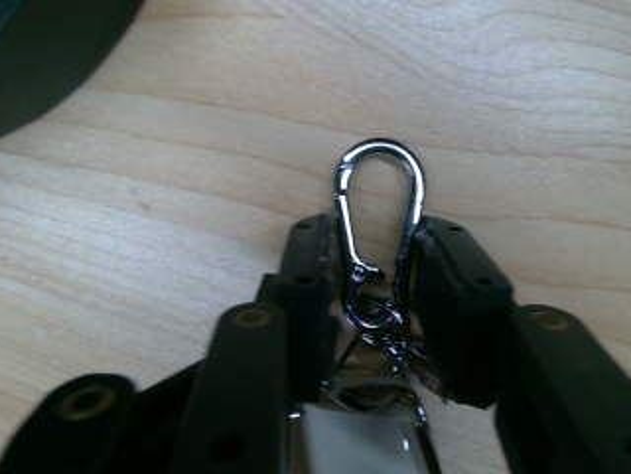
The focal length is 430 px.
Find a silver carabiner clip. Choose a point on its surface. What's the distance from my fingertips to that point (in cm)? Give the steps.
Where the fingertips would meet: at (372, 261), depth: about 11.2 cm
Silver carabiner clip: at (375, 311), depth: about 9.4 cm
Ahead = object depth - fingertip depth = 9.4 - 11.2 = -1.8 cm
Right of the fingertips: about -0.1 cm
Down from the fingertips: about 1.0 cm
Distance = sqrt(ahead^2 + right^2 + down^2) = sqrt((-1.8)^2 + (-0.1)^2 + 1.0^2) = 2.1 cm
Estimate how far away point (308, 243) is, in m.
0.08
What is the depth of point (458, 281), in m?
0.07
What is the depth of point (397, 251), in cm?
9.3
